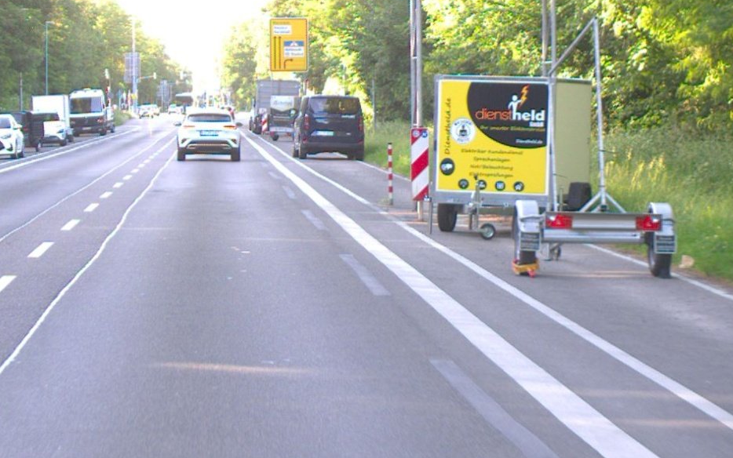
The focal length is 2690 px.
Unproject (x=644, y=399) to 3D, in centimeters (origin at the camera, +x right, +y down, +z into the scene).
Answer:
(148, 90, 1450)

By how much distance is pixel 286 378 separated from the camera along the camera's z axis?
49.7 feet

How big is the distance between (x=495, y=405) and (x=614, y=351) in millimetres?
3634

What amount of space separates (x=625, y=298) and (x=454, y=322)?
136 inches

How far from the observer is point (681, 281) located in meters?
24.6

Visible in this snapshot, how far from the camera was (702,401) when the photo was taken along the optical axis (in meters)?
14.5

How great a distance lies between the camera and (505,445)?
1227 centimetres

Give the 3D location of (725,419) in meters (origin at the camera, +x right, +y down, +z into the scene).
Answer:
(1.79, 0.94, 13.60)

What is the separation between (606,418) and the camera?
44.6 feet

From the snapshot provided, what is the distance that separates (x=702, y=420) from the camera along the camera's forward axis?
13.6 metres

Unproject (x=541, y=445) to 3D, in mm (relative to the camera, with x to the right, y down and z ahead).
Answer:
(797, 981, 12352)

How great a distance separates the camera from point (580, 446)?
12.4 meters

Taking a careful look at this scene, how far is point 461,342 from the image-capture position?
1770cm

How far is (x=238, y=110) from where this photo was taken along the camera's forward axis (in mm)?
76226

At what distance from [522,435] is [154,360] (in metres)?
3.91
